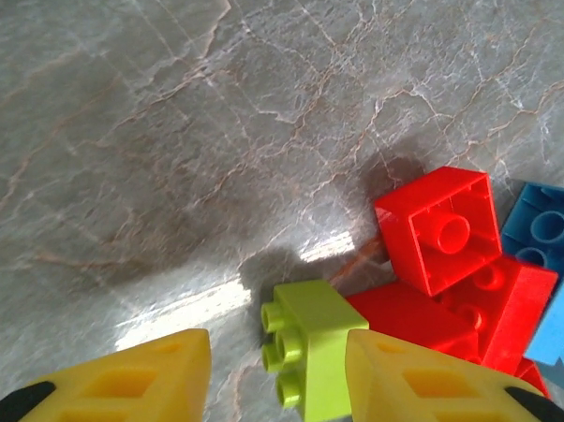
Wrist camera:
depth check: the spot at column 113, row 170 vs the spot at column 421, row 93, which is farther Answer: The spot at column 421, row 93
If you stretched a string from the spot at column 252, row 349 straight to the yellow-green brick at column 314, row 354, how long would it be? Answer: 3.7 cm
Estimate the distance from the camera to the yellow-green brick at column 314, row 354. Answer: 10.3 cm
The spot at column 220, row 153: more than 9 cm from the lens or not? Answer: Yes
From the camera, how far is the spot at column 104, row 241? Answer: 10.7 cm
If you stretched a string from the spot at column 104, row 241 straight to the spot at column 421, row 93, how long would it be? Answer: 11.5 cm
Tell me how much more distant the spot at column 518, row 339 is than the spot at column 78, row 72. Answer: 3.6 cm
